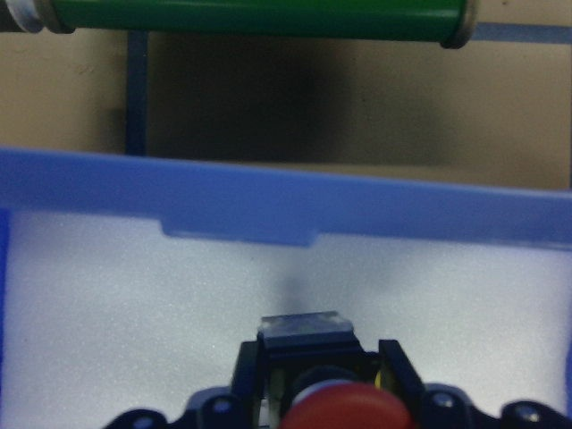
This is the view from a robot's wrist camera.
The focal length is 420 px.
Is the red button @ <343, 404> less than 10 centimeters from the gripper's fingertips? True or false?
true
